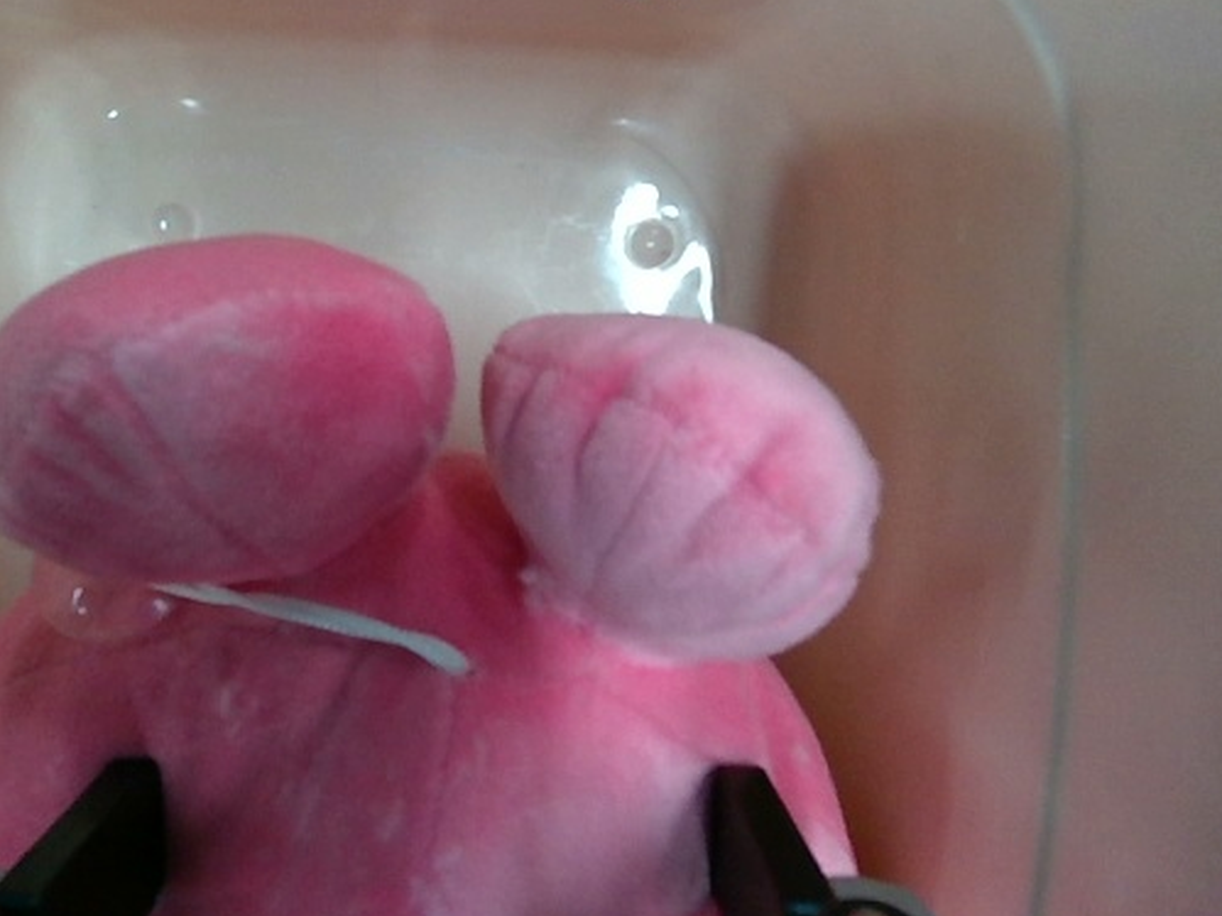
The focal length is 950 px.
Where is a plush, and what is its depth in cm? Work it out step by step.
Location: (437, 691)
Endpoints: (23, 596), (824, 761)
Size in the image = √((824 − 23)² + (761 − 596)²) = 818 px
True size ≈ 13.7 cm
Depth = focal length × true size ÷ size in the image = 950 × 13.7 ÷ 818 = 15.9 cm
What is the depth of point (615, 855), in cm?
13.8
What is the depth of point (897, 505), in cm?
19.2
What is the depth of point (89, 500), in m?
0.128
